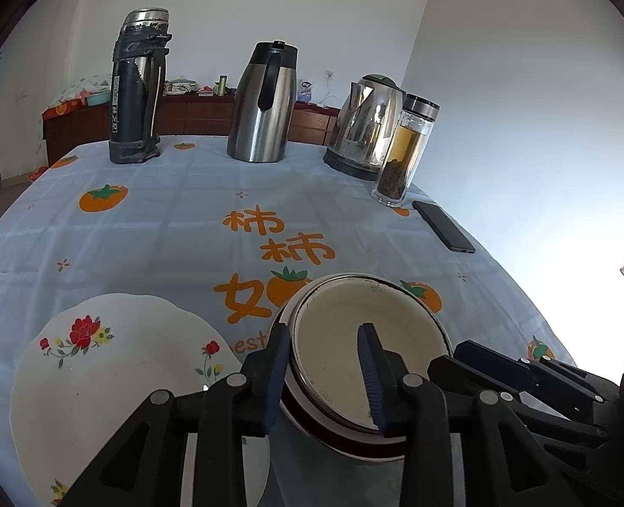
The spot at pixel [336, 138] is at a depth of 56.8 cm.
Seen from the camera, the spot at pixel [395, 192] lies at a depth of 46.9 cm.
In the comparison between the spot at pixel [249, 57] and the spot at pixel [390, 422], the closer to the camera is the spot at pixel [390, 422].
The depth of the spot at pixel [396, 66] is 212.3 cm.
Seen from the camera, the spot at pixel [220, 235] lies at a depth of 29.4 cm.
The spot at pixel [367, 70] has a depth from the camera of 212.9 cm.
